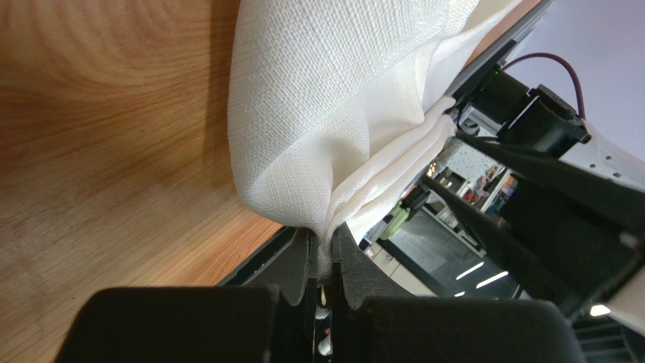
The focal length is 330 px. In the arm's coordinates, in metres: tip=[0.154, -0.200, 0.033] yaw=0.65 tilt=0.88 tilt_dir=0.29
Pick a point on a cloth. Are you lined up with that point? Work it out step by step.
Cloth: pixel (345, 66)
Spot straight below the gripper: (275, 182)
Gap right in the image ≈ 0.020 m
Gap up in the image ≈ 0.075 m
Image right, in the arm's axes = (cos(yaw), sin(yaw)) = (cos(0.65), sin(0.65)) = (0.796, 0.605)
Image up, in the arm's axes = (-sin(yaw), cos(yaw)) = (-0.605, 0.796)
Move = gap right × image right + gap up × image up = 0.020 × (0.796, 0.605) + 0.075 × (-0.605, 0.796) = (-0.029, 0.072) m
Target = tip + move = (0.154, -0.200) + (-0.029, 0.072) = (0.125, -0.128) m
Distance to move = √((-0.029)² + 0.072²) = 0.078 m
Lined up (within 0.02 m)? 0.078 ≥ 0.02, so no
